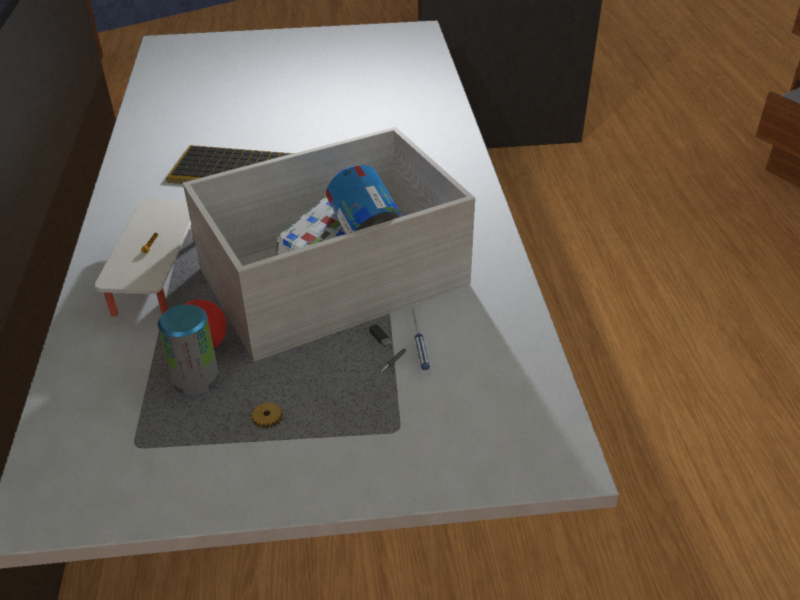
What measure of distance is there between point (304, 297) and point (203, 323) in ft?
0.521

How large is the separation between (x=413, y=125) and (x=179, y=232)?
0.642m

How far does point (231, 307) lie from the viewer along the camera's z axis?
49.81 inches

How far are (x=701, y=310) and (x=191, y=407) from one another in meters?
1.543

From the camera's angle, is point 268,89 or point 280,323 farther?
point 268,89

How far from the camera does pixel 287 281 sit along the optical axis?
1.183 m

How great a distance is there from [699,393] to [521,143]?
1234 millimetres

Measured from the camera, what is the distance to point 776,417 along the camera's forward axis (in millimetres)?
1943

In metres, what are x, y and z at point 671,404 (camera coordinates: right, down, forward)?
(0.646, 0.249, 1.978)

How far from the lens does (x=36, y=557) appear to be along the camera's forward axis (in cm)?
100.2

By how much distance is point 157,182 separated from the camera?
64.35 inches

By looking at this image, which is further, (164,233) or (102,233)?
(102,233)

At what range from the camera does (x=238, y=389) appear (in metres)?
1.196

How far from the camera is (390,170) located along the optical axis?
148.2 cm

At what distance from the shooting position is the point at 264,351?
123.9cm

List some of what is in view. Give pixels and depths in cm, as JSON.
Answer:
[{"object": "plug", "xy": [379, 335], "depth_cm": 126.8}, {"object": "screwdriver", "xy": [421, 347], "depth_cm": 124.2}]

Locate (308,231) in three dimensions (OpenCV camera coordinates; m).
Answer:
(-0.140, -0.104, 1.267)

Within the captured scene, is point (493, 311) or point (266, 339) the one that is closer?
point (266, 339)
